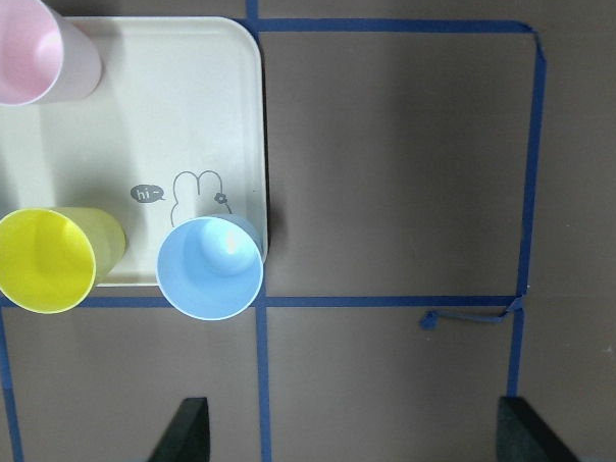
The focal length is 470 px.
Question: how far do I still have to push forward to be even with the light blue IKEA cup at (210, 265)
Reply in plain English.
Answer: To be level with the light blue IKEA cup at (210, 265), the gripper must still advance 9.3 inches.

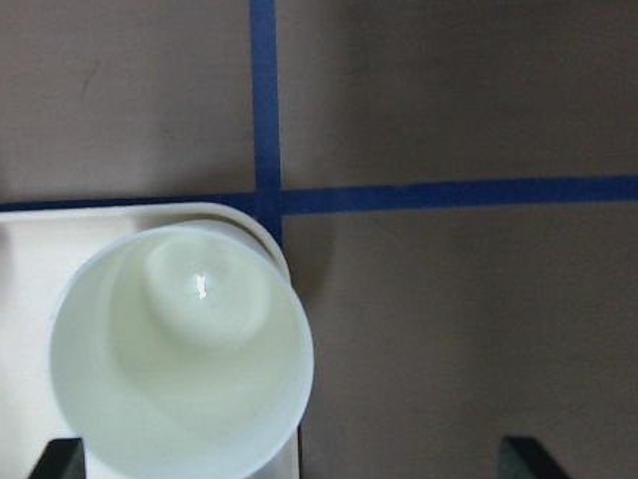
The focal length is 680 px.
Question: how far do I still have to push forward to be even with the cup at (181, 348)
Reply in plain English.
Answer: To be level with the cup at (181, 348), the gripper must still advance 3.3 inches.

